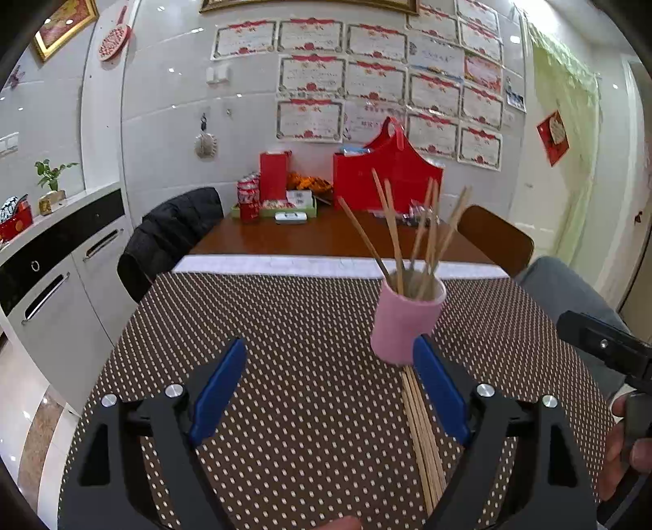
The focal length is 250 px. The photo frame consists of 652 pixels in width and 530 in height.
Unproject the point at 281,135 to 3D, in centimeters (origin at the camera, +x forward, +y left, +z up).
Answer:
(91.4, 19.5, 56.7)

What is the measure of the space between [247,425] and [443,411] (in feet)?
0.766

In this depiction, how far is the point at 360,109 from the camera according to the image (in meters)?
0.870

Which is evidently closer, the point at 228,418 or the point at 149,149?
the point at 228,418

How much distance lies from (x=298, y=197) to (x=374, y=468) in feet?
2.841

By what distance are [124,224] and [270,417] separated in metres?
1.321

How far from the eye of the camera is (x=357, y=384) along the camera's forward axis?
0.951 feet

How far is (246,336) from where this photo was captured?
0.347 m

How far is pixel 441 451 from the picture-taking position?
20.3cm

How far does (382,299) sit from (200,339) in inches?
10.39

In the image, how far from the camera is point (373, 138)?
3.065 ft

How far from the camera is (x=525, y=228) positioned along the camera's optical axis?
1.273 meters

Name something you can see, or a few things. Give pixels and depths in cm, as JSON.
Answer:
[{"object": "handle", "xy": [399, 138], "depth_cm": 73.6}, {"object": "dark jacket", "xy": [171, 232], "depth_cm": 59.6}, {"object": "pink cylindrical cup", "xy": [406, 322], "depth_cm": 27.6}]

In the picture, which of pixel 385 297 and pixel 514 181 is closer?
pixel 385 297

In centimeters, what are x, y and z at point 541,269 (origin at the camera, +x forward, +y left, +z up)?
(51.3, -59.5, 0.9)

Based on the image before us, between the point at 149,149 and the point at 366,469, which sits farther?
the point at 149,149

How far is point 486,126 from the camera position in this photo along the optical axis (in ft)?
2.907

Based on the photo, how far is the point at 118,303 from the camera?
3.135 ft
